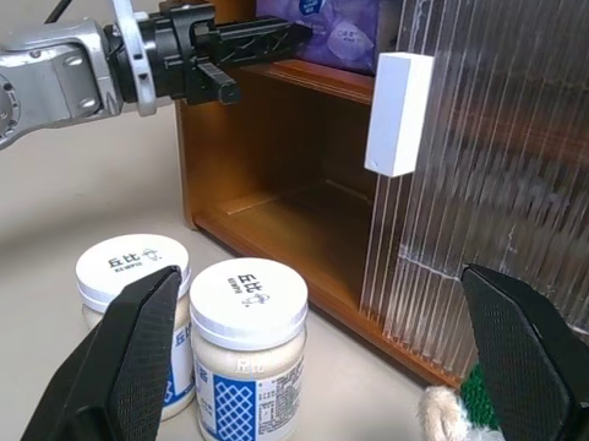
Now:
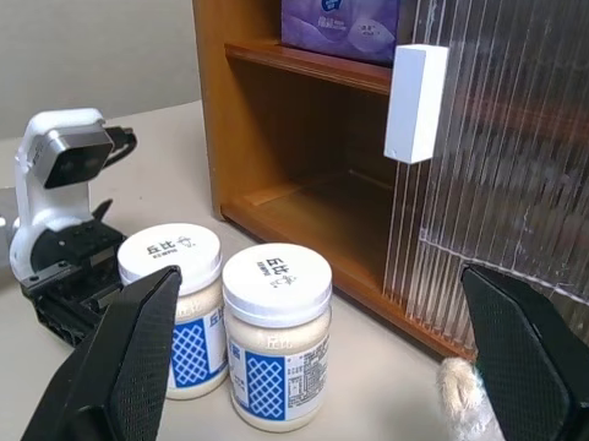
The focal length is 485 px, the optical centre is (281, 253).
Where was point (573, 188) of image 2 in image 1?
[561, 207]
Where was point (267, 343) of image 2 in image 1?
[237, 367]
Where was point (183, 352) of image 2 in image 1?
hidden
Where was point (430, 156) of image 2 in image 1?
[412, 169]
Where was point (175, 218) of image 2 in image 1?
[141, 229]
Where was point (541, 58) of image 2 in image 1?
[531, 71]
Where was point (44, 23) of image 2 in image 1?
[12, 19]
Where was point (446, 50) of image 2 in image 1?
[431, 60]
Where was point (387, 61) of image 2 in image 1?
[367, 70]
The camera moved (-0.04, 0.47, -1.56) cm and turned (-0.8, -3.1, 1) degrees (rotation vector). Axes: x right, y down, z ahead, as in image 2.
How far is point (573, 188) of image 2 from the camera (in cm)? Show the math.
Match in image 1: (561, 207)
Lens distortion: small
Corrected for the turn = (561, 207) rotated by (0.8, 3.1, -1) degrees = (597, 193)
Parallax in x = 597 - 573 = 24 px
Pixels from centre = 597 - 281 = 316 px
Depth = (focal length · move right - pixels from centre · move ahead) / parallax = (485 · (-0.04) - 316 · (-1.56)) / 24 = (-19.4 - (-492.96)) / 24 = 473.56 / 24 = 19.7 cm
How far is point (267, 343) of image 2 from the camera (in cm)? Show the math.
Match in image 1: (237, 367)
Lens distortion: small
Corrected for the turn = (237, 367) rotated by (0.8, 3.1, -1) degrees = (265, 360)
Parallax in y = 360 - 343 = 17 px
Pixels from centre = 360 - 253 = 107 px
Depth = (focal length · move down - pixels from centre · move ahead) / parallax = (485 · 0.47 - 107 · (-1.56)) / 17 = (227.95 - (-166.92)) / 17 = 394.87 / 17 = 23.2 cm
